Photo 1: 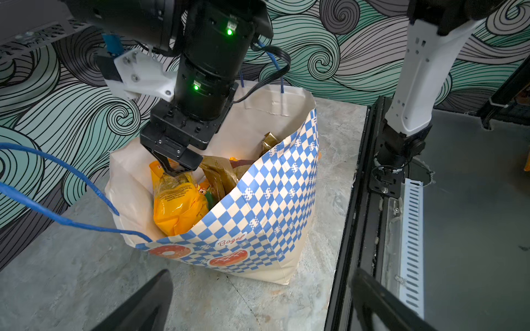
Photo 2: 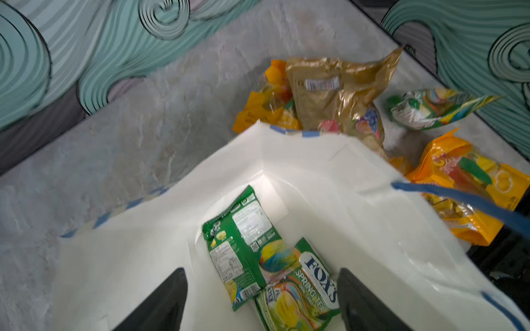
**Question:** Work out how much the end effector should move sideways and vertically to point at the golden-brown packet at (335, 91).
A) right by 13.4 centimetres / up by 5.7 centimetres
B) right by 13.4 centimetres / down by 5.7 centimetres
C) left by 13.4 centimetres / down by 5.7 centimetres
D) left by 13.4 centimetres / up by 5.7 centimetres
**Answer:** A

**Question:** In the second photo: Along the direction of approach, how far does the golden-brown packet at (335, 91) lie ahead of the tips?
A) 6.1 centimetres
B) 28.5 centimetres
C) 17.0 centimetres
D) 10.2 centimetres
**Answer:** B

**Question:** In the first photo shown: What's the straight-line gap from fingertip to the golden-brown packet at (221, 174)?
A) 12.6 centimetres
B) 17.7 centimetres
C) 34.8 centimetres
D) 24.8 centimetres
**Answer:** D

